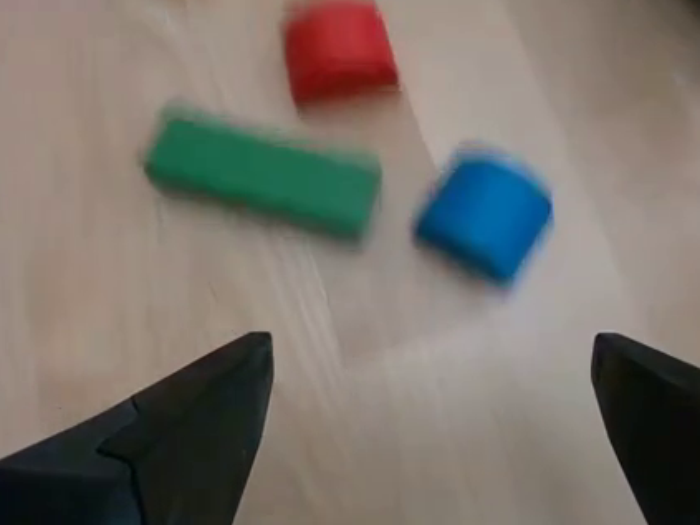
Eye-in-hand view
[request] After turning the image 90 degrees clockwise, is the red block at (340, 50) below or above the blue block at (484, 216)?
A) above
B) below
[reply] A
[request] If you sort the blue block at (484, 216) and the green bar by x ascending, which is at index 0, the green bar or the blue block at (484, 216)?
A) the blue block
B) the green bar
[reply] B
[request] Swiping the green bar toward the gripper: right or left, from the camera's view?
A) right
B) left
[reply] A
